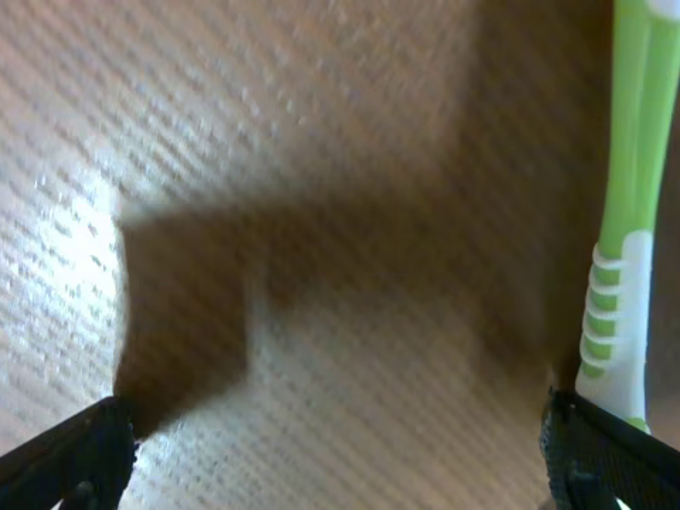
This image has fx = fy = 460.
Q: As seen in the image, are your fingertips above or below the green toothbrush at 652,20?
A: The fingertips appear below the green toothbrush at 652,20 in the image.
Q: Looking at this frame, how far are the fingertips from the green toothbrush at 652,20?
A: The green toothbrush at 652,20 is 9.1 centimeters away.
